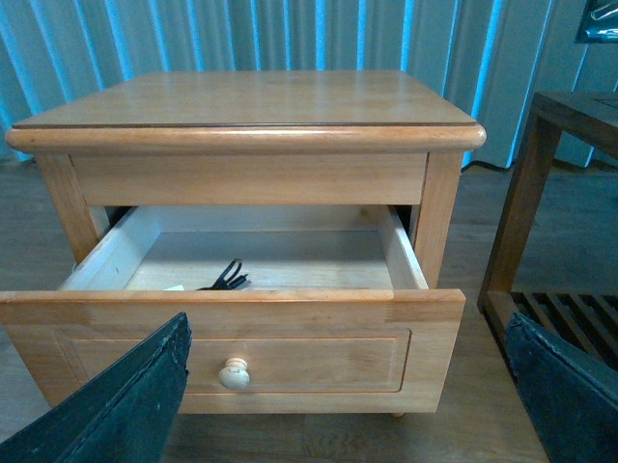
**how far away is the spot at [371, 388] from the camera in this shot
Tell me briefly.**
The spot at [371, 388] appears at a camera distance of 0.349m.

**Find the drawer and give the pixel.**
[233, 356]

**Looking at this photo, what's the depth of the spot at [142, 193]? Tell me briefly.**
The camera sees the spot at [142, 193] at a depth of 0.414m.

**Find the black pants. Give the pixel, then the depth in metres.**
I can't tell, because I don't see any black pants.

